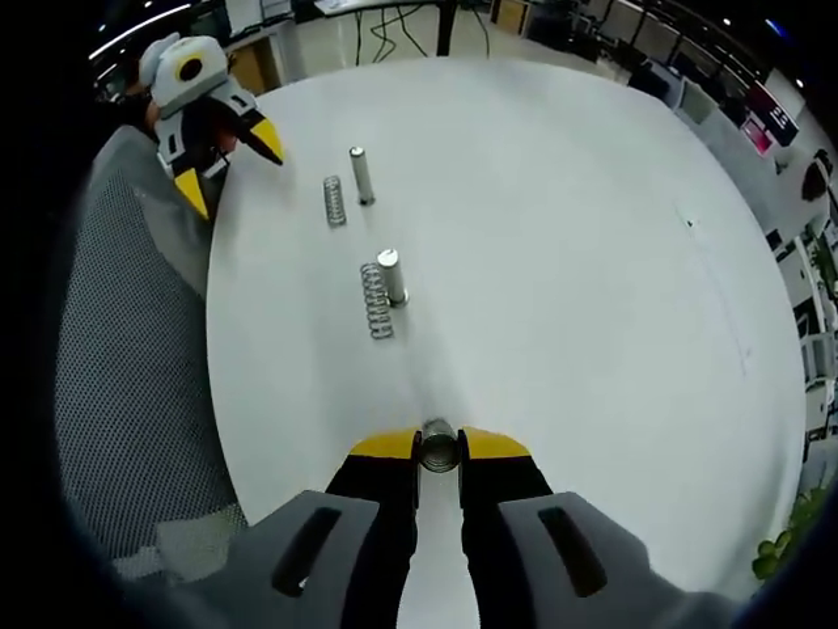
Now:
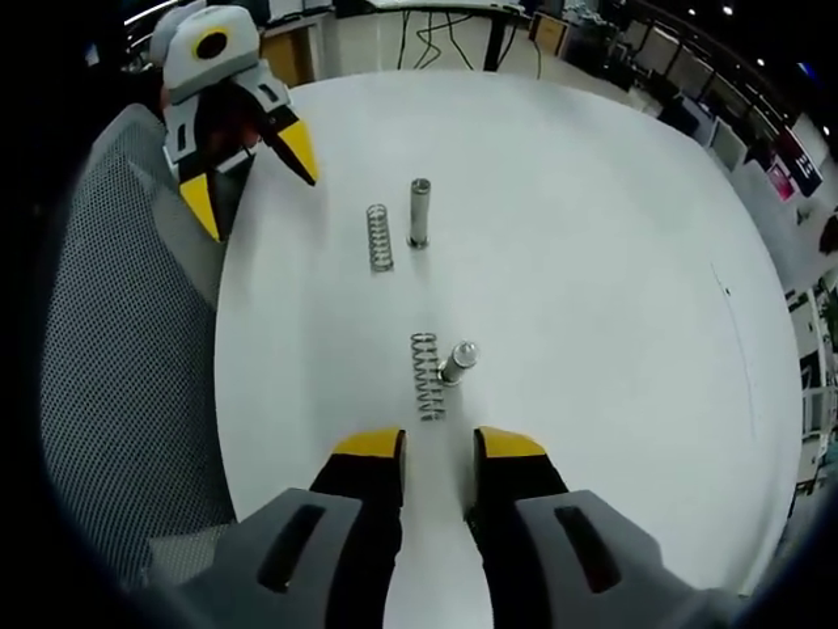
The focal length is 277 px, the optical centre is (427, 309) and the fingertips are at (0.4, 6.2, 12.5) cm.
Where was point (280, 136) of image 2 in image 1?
[252, 132]
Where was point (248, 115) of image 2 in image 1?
[223, 122]
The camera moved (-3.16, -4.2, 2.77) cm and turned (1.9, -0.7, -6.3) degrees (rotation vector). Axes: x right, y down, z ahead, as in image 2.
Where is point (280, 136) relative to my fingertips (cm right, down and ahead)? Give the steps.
In image 1: (252, 132)
Lens distortion: too large to triangulate
Estimated depth ≈ 13.7 cm
Right of the camera ≈ -9.6 cm
Down from the camera ≈ -11.3 cm
From the fingertips = (right, down, depth) - fingertips = (-9.6, -11.3, 13.7) - (0.4, 6.2, 12.5) = (-10.0, -17.5, 1.2) cm
Between the fingers? no
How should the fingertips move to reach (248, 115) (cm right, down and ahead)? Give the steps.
In image 1: (223, 122)
Lens distortion: too large to triangulate
Estimated depth ≈ 14.2 cm
Right of the camera ≈ -14.1 cm
Down from the camera ≈ -15.2 cm
From the fingertips = (right, down, depth) - fingertips = (-14.1, -15.2, 14.2) - (0.4, 6.2, 12.5) = (-14.5, -21.4, 1.7) cm
Between the fingers? no
